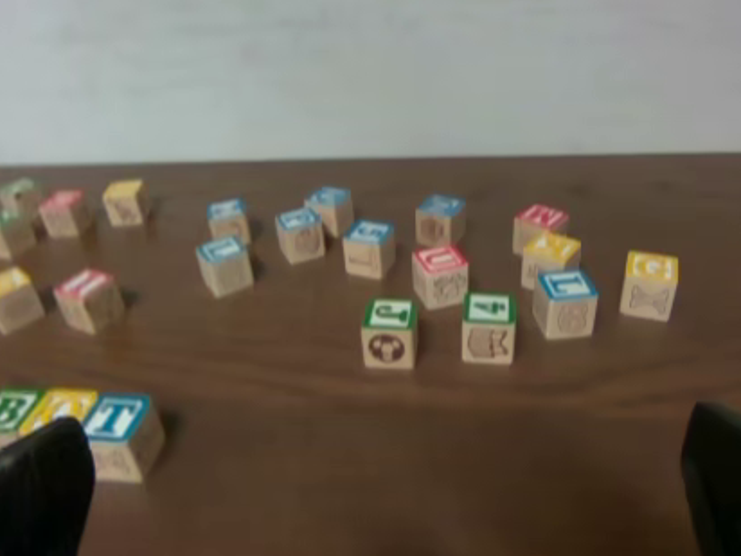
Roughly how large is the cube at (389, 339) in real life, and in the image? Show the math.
Physical size ~ 4.2 cm
Edge pixels: (389, 299), (389, 369)
Apparent size = 369 - 299 = 70 px
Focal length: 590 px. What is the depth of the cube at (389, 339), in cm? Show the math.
Depth = focal length * physical size / apparent size = 590 * 4.2 / 70 = 35.4 cm
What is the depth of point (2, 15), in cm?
59.8
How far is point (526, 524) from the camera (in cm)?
26.0
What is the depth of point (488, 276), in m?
0.42
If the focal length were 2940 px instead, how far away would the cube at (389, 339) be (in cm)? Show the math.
Depth = focal length * physical size / apparent size = 2940 * 4.2 / 70 = 176.4 cm
